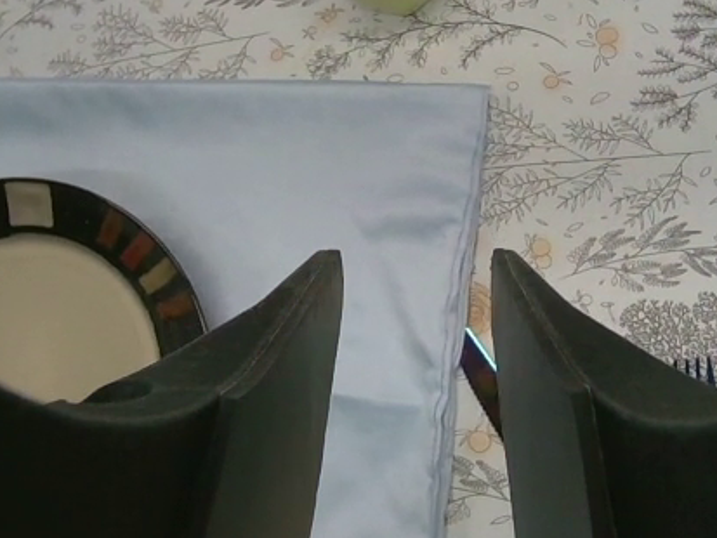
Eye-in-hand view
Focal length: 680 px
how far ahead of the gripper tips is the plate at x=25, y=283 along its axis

Roughly 12.8 centimeters.

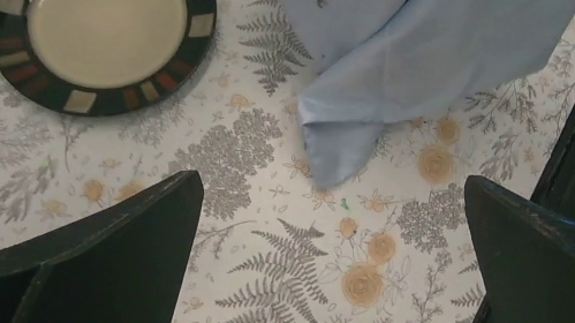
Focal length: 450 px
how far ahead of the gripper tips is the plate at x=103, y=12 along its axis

Roughly 31.6 centimeters.

